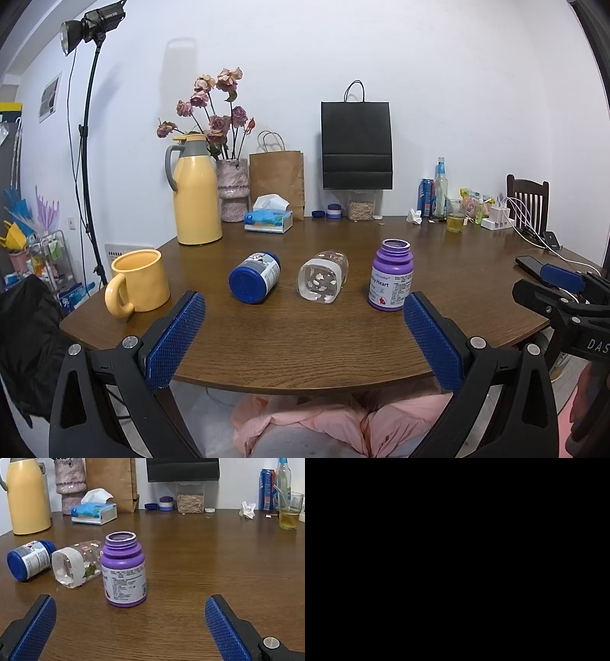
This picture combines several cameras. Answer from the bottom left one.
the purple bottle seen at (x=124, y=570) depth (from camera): 29.7 cm
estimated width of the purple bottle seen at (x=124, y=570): 6.0 cm
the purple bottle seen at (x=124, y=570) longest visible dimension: 10.8 cm
